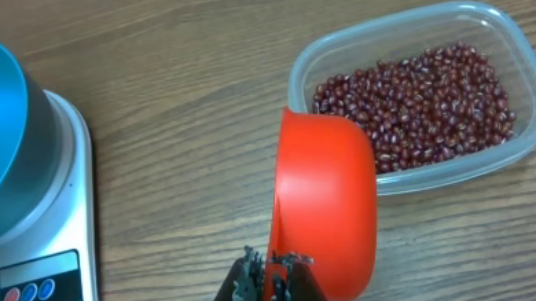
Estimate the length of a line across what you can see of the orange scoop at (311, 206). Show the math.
Real size: about 2.8 cm
Opposite edges: (275, 203), (375, 212)
Size in pixels = sqrt((375 - 275)^2 + (212 - 203)^2) = 100 px
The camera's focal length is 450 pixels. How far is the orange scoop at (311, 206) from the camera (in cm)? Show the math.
Distance from the camera = focal length * real size / size in pixels = 450 * 2.8 / 100 = 12.6 cm
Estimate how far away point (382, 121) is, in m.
0.309
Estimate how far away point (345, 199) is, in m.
0.119
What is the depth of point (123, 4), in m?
0.458
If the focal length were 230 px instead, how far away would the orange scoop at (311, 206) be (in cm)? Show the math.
Distance from the camera = focal length * real size / size in pixels = 230 * 2.8 / 100 = 6.4 cm
